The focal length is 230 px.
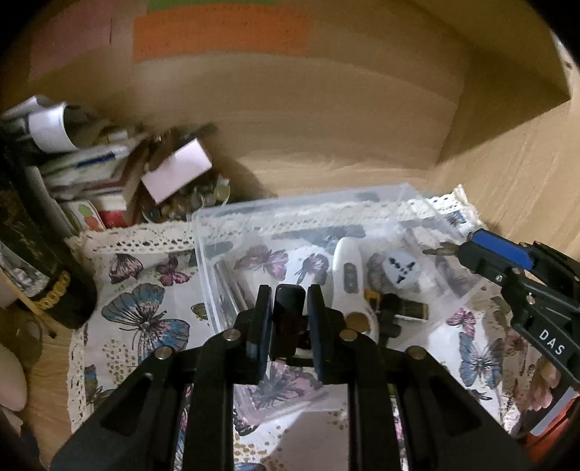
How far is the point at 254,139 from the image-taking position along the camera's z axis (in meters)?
0.27

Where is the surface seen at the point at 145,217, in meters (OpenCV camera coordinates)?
(-0.150, -0.019, 0.200)

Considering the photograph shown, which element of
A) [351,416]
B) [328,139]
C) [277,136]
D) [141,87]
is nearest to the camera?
[351,416]

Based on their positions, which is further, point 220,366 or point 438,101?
point 438,101

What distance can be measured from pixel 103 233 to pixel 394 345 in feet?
0.99

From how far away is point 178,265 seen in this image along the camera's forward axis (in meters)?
0.21

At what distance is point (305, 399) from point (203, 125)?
0.30m

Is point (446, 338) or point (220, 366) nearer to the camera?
point (220, 366)

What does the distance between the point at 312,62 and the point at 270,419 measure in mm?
362

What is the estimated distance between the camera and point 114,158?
0.14 m

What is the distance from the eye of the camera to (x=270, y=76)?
8.54 inches

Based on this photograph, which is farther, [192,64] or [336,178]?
[336,178]

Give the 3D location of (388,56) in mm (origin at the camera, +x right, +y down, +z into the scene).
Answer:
(136, -249, 217)

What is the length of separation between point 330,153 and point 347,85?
0.353 feet

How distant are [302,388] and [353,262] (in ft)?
0.44

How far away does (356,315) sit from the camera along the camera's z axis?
0.17 meters

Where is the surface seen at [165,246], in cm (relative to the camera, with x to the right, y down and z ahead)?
(-12.5, 1.1, 20.3)

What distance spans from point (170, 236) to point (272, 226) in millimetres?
117

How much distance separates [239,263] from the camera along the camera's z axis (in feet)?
0.76

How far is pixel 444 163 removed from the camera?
36.2cm

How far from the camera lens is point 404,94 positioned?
26.7 centimetres

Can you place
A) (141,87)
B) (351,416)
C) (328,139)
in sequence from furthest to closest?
(328,139)
(141,87)
(351,416)

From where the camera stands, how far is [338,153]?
0.32 m
